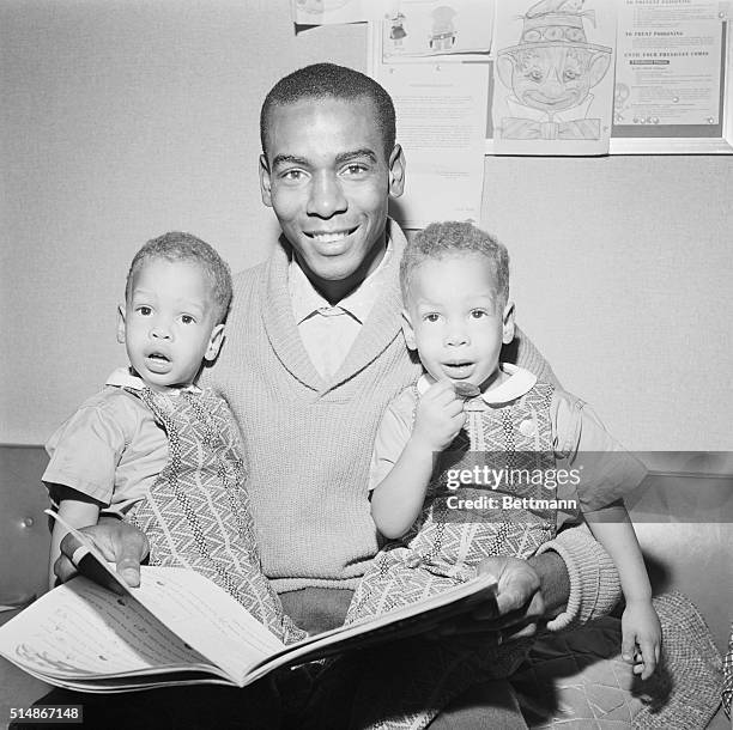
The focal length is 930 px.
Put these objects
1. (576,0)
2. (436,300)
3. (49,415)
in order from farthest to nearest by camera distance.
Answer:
(49,415) > (576,0) > (436,300)

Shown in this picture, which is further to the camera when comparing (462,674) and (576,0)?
(576,0)

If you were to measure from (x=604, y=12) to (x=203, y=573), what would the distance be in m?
0.82

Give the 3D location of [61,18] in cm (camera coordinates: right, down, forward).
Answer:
(-41, -47, 126)

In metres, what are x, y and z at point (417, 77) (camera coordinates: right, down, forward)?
(0.06, -0.37, 1.18)

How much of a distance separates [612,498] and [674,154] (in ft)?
1.51

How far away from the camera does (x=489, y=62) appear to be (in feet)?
3.83

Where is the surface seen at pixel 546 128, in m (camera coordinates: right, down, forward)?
(0.23, -0.30, 1.18)

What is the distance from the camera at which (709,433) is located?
1.23 metres

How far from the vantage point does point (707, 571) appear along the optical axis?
1215 millimetres

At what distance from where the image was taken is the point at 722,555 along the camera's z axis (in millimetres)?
1221

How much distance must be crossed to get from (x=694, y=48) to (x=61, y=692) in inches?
41.0

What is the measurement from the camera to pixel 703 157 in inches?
46.4

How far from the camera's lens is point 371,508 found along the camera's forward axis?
3.23 ft

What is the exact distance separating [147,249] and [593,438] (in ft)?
1.78

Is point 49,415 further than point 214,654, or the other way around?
point 49,415

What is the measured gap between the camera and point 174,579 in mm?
918

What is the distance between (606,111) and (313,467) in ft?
1.88

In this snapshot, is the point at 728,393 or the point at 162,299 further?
the point at 728,393

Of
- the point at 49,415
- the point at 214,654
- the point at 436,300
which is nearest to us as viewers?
the point at 214,654

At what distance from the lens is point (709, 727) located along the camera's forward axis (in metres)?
1.05

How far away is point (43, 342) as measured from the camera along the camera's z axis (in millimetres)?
1339

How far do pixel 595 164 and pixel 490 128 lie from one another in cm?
14
